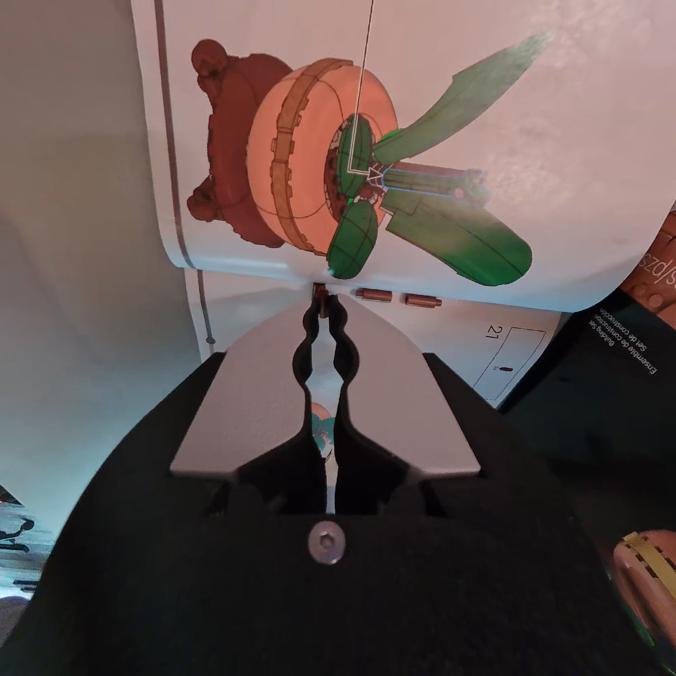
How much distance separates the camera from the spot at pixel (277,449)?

around 6.8 centimeters

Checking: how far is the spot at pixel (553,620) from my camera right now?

around 4.4 centimeters

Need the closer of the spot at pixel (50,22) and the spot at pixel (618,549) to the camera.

the spot at pixel (50,22)

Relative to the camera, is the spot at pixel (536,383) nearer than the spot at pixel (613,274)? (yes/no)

no

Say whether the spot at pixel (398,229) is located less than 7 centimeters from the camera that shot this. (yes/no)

no

